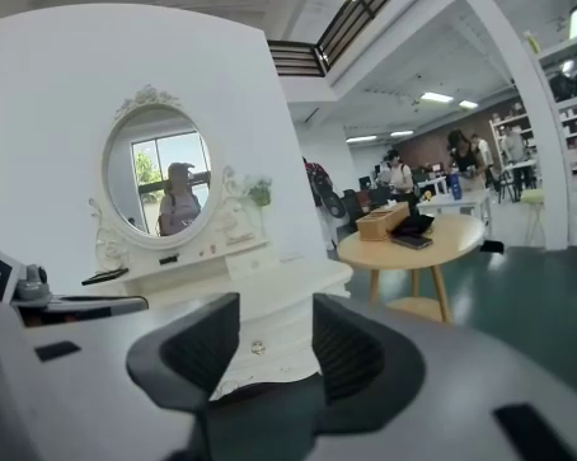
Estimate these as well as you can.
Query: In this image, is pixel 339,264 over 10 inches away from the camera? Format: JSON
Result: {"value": true}
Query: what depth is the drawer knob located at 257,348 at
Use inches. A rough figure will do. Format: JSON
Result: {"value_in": 16}
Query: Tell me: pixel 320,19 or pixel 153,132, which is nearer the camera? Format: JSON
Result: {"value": "pixel 153,132"}
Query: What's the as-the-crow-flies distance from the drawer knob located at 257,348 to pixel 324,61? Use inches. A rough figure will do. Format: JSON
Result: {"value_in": 163}
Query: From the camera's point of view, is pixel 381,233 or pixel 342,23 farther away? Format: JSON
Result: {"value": "pixel 342,23"}
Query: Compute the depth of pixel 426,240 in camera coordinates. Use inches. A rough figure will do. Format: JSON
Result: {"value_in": 23}
